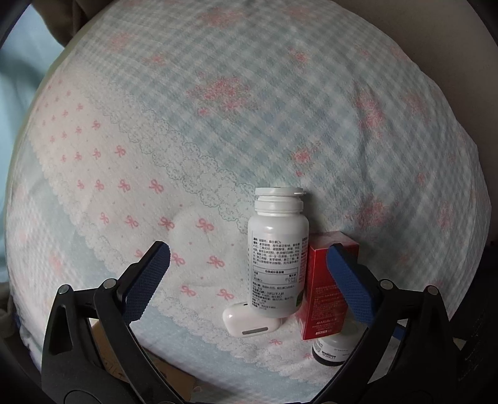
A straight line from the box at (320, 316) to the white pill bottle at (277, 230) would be 96 mm long.
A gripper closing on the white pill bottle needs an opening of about 48 mm.
